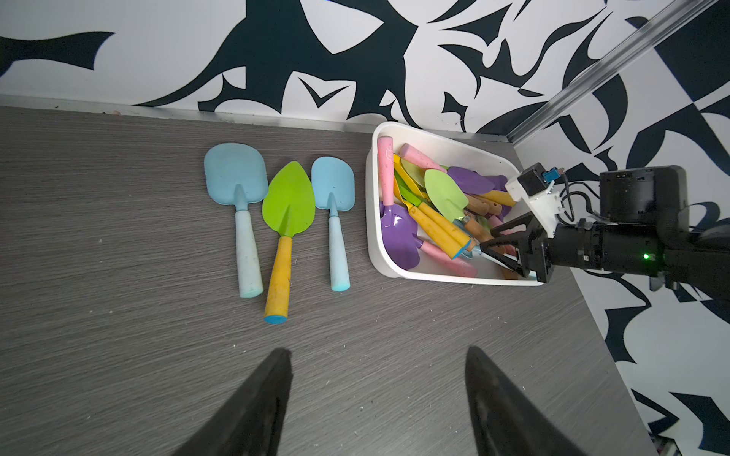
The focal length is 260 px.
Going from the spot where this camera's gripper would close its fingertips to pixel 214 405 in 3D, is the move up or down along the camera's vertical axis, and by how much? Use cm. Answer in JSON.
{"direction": "down", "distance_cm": 13.0}

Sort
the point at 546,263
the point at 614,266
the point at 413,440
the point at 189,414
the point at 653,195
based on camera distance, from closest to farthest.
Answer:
the point at 189,414, the point at 653,195, the point at 614,266, the point at 413,440, the point at 546,263

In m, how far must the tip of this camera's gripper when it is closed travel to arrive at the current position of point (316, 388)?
0.264

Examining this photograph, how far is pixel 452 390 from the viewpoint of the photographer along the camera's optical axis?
0.380 metres

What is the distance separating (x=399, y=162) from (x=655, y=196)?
0.316m

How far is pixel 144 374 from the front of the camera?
0.823ft

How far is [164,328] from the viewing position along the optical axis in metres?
0.269

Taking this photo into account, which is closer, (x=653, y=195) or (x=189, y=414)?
(x=189, y=414)

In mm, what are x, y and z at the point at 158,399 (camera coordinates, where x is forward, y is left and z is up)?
(248, 208, -165)

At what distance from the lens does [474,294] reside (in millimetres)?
467

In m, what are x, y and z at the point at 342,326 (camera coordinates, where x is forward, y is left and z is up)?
(0.348, 0.040, -0.137)

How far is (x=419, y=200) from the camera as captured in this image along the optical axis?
427mm

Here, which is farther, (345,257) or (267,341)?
(345,257)

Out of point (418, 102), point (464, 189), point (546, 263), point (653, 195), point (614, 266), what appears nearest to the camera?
point (653, 195)

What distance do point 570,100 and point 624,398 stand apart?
640 millimetres

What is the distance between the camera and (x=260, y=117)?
0.434 m

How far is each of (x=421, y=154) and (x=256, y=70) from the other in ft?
0.949

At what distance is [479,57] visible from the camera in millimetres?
475

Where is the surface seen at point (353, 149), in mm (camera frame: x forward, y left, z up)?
(471, 34, 121)

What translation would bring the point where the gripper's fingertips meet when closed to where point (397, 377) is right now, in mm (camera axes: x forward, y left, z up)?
(259, -35, -156)

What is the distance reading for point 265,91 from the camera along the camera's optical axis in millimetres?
401

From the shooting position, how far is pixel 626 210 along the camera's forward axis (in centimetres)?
28.9

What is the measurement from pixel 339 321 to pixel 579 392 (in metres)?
0.491

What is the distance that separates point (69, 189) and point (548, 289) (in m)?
0.790

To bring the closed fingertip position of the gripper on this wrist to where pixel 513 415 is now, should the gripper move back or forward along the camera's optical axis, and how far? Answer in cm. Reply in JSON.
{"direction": "back", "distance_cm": 3.2}

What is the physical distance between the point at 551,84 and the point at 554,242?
45.8 cm
